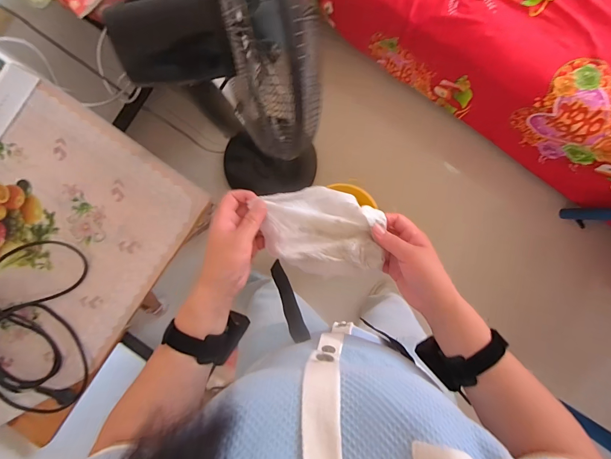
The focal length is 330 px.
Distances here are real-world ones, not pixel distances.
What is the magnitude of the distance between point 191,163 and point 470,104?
39.93 inches

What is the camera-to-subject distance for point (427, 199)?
1.399 meters

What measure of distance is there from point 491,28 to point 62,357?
1.312 m

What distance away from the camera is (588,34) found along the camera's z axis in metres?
0.841

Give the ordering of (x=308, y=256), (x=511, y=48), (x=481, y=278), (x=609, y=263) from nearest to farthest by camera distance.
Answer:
(x=308, y=256), (x=511, y=48), (x=609, y=263), (x=481, y=278)

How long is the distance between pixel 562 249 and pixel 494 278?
29.1 centimetres

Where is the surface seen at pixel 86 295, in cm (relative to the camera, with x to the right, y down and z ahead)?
(-47.7, 14.5, 75.2)

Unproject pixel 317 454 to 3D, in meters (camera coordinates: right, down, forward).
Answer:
(0.009, 0.148, 0.215)

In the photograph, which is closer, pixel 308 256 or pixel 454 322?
pixel 454 322

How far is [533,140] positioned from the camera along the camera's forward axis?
1.010 metres

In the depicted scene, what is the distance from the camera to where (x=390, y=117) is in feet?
4.365

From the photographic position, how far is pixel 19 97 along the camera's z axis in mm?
734

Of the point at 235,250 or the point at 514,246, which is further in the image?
the point at 514,246

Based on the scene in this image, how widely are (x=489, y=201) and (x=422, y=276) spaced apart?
1.141 metres

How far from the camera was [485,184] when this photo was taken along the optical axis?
4.169ft

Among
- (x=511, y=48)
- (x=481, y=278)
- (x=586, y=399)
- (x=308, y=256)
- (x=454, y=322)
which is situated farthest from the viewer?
(x=481, y=278)

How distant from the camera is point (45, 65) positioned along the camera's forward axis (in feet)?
2.688

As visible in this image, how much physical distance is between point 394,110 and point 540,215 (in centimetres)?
72.7

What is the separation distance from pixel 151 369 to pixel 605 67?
1222mm

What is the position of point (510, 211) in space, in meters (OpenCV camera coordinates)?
(0.853, -0.075, 1.297)

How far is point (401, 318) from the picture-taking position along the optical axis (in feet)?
2.348

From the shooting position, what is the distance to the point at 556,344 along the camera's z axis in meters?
1.288

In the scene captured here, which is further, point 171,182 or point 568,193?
point 568,193
